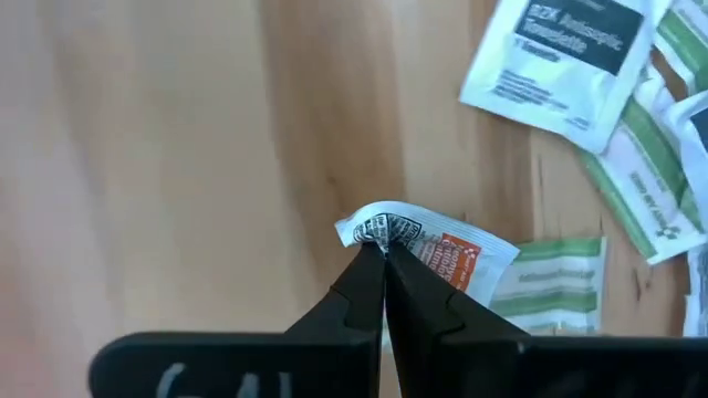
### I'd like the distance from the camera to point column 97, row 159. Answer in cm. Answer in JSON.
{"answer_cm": 12.0}

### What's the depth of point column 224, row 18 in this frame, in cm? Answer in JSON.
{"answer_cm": 11.4}

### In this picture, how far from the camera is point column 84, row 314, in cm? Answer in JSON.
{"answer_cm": 12.7}

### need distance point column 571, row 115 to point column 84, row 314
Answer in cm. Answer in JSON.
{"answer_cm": 18.1}

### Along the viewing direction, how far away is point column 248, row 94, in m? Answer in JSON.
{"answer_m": 0.117}

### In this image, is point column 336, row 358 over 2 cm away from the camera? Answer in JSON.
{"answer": true}

